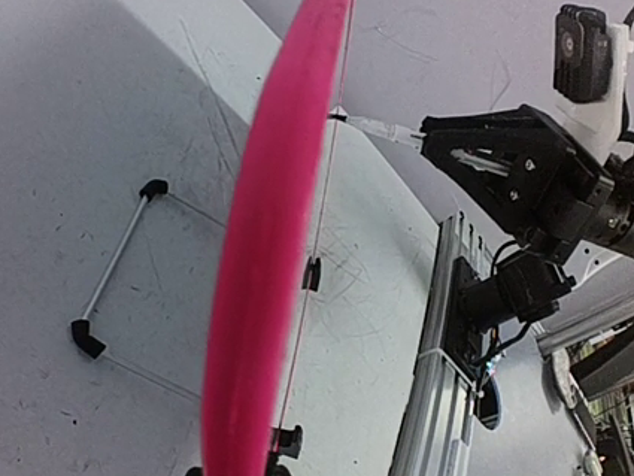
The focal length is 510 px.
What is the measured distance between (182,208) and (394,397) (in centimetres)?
27.8

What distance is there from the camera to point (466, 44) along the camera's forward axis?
2.153 feet

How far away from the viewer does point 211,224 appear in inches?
16.16

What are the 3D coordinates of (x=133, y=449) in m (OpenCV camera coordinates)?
(-0.105, 0.127, 0.270)

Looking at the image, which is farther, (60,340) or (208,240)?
(208,240)

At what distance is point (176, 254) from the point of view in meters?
0.368

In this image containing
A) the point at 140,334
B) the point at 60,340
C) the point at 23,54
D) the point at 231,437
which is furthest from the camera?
the point at 23,54

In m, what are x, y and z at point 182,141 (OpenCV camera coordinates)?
(-0.118, -0.086, 0.433)

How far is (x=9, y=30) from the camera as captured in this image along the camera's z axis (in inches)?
13.26

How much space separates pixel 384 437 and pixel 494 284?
274 millimetres

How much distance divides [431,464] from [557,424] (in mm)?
466

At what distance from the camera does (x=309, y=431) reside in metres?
0.384

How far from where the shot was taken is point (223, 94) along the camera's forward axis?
51.3 centimetres

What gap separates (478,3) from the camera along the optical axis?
2.045 feet

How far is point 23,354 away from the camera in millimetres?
246

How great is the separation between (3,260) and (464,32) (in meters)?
0.629

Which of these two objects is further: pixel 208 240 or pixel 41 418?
pixel 208 240

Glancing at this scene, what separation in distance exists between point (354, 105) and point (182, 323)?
50.7 centimetres

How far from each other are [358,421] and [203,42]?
433 mm

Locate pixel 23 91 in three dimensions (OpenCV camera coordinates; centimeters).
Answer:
(-21.7, -11.0, 32.3)

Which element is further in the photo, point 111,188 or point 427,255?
point 427,255

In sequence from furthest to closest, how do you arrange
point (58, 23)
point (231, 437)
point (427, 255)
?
1. point (427, 255)
2. point (58, 23)
3. point (231, 437)

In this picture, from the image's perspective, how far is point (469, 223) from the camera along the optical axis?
80.1 cm
